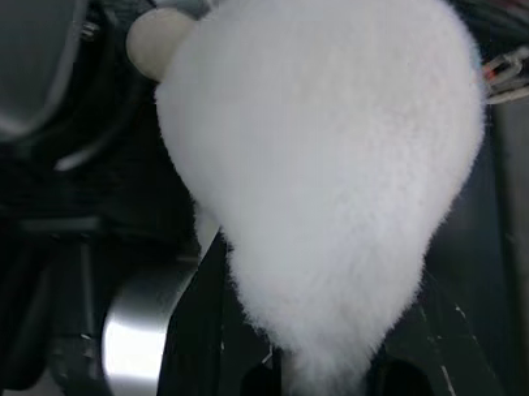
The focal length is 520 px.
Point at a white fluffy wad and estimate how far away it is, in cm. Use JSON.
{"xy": [325, 155], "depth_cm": 6.1}
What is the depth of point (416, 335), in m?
0.062
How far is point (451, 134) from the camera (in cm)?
6.4
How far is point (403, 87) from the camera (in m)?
0.063
